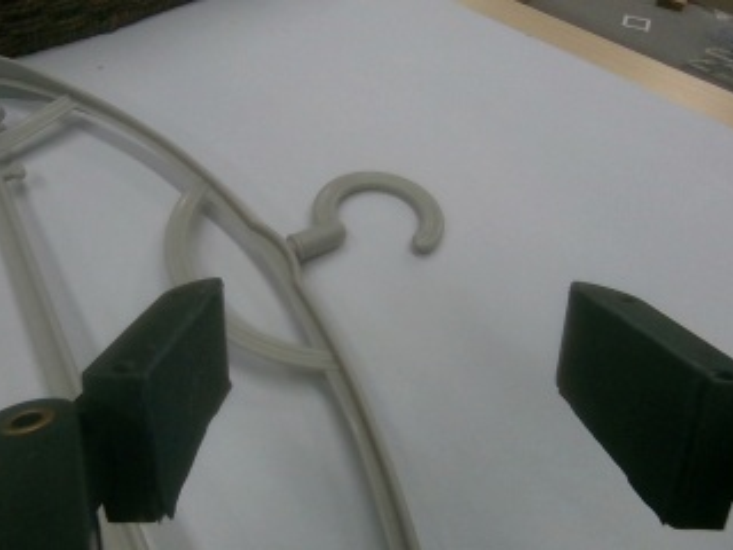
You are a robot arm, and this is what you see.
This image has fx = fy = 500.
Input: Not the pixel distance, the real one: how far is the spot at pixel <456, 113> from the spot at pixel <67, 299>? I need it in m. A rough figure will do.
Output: 0.24 m
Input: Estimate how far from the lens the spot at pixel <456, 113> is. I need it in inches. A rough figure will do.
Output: 12 in
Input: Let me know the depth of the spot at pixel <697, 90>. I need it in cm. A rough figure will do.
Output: 38 cm
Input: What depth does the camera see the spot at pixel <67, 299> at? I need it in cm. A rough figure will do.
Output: 21 cm
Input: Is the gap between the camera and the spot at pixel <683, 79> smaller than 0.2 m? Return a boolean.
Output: False
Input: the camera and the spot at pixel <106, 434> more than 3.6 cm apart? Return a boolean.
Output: True
